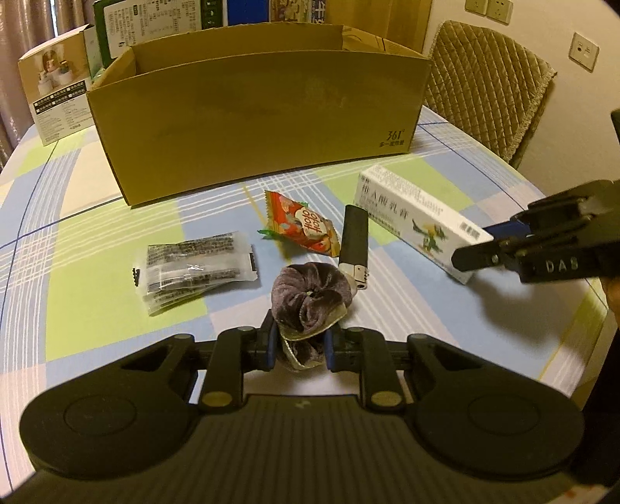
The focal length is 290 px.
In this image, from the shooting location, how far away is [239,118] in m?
0.232

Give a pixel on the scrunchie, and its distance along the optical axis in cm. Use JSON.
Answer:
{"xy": [310, 297], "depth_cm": 13.7}

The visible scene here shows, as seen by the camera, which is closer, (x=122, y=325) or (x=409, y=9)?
(x=122, y=325)

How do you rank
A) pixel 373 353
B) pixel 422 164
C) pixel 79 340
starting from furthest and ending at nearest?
pixel 422 164 → pixel 79 340 → pixel 373 353

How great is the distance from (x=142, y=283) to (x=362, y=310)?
0.510 feet

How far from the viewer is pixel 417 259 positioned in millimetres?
231

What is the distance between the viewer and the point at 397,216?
0.236 m

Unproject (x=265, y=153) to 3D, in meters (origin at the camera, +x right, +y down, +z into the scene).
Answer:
(-0.036, -0.091, 0.273)

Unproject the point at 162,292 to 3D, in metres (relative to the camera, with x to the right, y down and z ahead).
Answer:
(-0.095, 0.032, 0.179)

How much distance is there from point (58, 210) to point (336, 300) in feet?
1.092

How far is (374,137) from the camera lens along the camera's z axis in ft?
1.001

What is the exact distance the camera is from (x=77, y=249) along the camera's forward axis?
21.9cm

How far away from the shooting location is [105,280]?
20.1 centimetres

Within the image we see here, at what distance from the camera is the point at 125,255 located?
0.721 ft

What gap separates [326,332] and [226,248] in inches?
4.35

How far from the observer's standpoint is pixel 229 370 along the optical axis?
2.89 inches

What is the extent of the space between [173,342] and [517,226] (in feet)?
0.760

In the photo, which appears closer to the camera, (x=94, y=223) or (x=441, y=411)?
(x=441, y=411)
